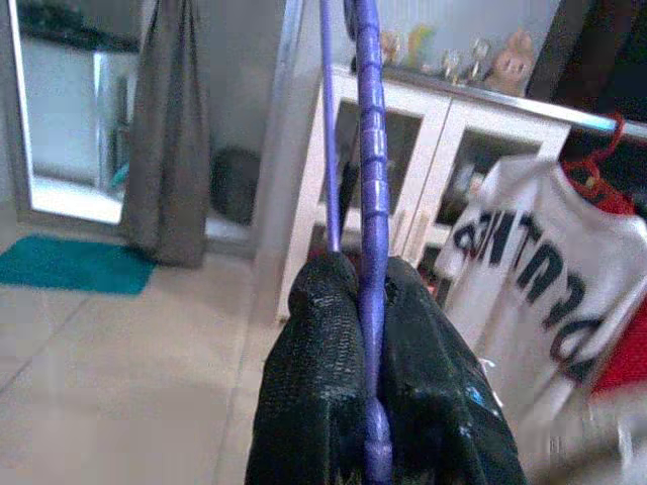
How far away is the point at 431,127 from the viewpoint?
3.627 ft

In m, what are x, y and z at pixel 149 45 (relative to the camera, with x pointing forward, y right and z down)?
(1.173, -0.506, -0.565)

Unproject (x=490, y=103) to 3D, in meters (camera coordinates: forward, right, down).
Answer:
(1.083, 0.430, -0.369)

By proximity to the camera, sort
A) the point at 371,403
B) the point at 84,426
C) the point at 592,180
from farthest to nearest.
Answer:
the point at 84,426
the point at 592,180
the point at 371,403

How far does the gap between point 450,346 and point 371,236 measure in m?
0.025

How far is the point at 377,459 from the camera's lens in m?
0.062

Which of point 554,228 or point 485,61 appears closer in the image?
point 554,228

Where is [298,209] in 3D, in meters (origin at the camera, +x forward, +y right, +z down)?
(1.172, -0.079, -0.096)

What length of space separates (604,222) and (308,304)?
0.624 m

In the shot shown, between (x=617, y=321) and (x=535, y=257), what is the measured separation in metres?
0.169

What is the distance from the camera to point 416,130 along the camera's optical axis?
1.119 meters

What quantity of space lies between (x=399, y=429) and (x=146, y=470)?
99.3 cm

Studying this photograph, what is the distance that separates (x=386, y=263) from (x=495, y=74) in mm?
1492

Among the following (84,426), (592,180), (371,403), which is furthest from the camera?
(84,426)

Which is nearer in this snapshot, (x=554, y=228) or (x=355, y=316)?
(x=355, y=316)

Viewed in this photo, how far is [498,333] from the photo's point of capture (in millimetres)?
728

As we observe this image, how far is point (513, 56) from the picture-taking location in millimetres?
1329

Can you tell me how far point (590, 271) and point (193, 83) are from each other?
113.1cm

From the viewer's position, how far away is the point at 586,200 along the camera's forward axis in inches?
23.57

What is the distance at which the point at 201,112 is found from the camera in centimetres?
127.1

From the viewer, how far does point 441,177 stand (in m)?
1.157

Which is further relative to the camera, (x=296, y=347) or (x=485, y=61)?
(x=485, y=61)

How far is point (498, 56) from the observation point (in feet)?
4.367
